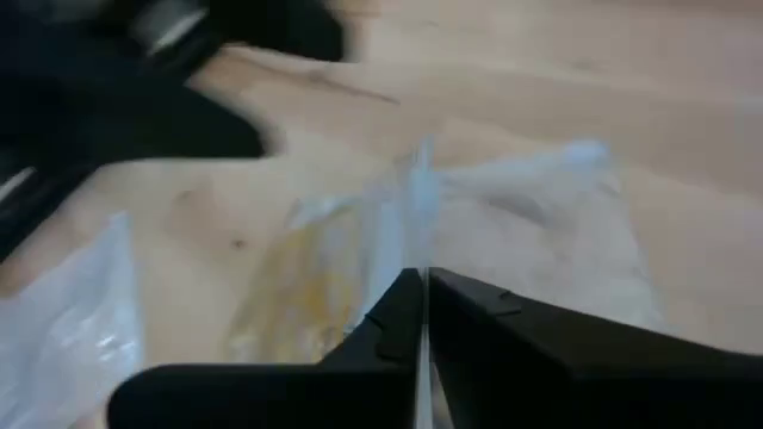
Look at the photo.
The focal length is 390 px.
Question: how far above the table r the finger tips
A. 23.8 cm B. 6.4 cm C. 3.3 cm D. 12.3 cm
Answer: B

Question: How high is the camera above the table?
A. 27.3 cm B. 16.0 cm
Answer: B

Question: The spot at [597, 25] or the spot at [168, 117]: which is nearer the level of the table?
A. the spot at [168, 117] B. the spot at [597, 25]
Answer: B

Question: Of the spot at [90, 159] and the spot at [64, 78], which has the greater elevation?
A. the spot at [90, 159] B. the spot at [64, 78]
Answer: B

